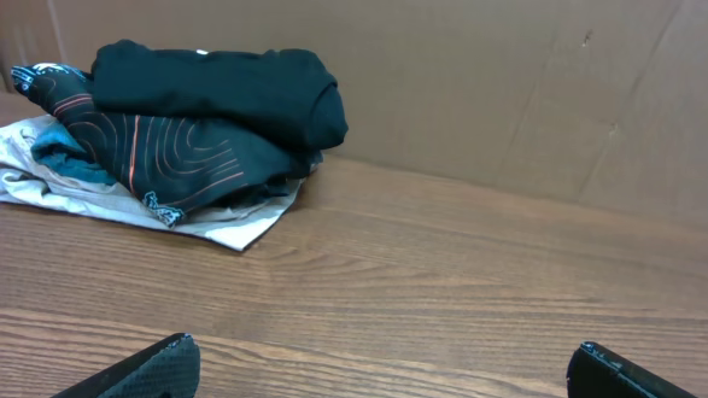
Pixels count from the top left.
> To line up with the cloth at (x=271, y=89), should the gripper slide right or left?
left
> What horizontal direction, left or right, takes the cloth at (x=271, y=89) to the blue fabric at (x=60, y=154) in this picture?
left
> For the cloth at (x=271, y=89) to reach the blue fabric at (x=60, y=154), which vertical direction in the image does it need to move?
down
